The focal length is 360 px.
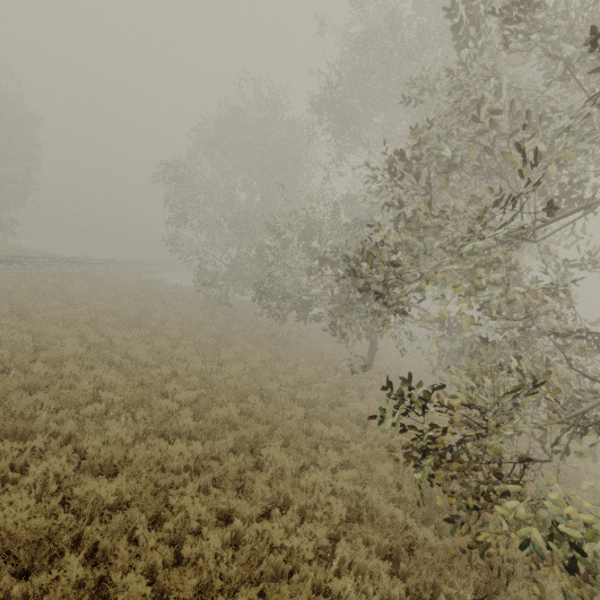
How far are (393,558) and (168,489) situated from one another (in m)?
4.11

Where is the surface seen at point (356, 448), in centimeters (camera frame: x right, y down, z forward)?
(144, 375, 923)

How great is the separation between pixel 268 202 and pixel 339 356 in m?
14.2

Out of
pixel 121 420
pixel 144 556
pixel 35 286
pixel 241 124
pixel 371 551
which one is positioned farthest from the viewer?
pixel 241 124

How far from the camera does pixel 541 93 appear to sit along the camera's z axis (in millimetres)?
8171

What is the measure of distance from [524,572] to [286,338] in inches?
627

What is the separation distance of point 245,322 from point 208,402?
1363cm

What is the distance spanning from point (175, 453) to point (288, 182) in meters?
26.1

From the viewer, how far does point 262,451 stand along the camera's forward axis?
8.11m

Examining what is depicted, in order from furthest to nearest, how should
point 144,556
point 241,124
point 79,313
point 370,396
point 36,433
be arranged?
point 241,124 → point 79,313 → point 370,396 → point 36,433 → point 144,556

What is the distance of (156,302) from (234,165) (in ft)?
39.6

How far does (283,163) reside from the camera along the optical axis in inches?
1033

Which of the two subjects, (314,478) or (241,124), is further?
(241,124)

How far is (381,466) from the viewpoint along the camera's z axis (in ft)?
28.7

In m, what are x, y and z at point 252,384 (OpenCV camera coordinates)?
(-1.65, 2.94, 12.62)

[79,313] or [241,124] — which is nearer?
[79,313]

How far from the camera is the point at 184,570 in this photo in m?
5.16

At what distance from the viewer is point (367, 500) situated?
7430 mm

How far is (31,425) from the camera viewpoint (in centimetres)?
679

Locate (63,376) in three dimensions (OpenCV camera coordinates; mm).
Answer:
(-6136, 1990, 9440)

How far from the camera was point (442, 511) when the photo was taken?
756cm

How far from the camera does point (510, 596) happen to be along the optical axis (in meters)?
6.04

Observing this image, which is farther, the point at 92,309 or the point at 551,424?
the point at 92,309
